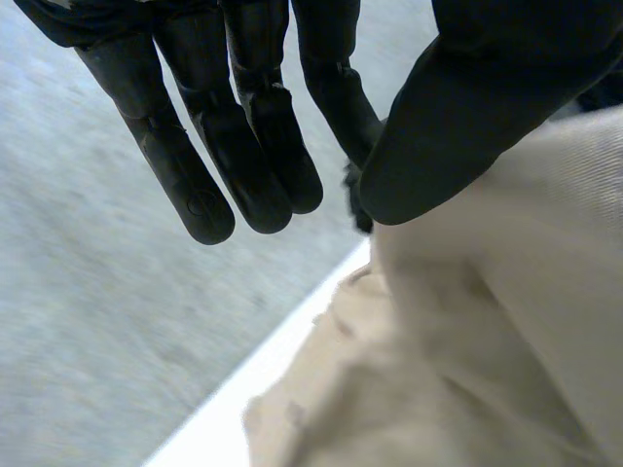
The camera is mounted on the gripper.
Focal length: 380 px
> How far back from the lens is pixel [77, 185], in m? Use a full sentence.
From the lens, pixel [77, 185] is about 0.642 m away.
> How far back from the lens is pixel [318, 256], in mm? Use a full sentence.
The estimated depth of pixel [318, 256] from the camera is 856 mm.
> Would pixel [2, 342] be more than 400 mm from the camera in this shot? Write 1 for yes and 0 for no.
1
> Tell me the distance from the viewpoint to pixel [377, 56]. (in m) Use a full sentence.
From the lens, pixel [377, 56] is about 1.051 m away.
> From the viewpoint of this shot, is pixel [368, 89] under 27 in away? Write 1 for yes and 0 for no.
0
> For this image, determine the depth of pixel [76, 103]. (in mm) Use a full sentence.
Pixel [76, 103] sits 661 mm from the camera.
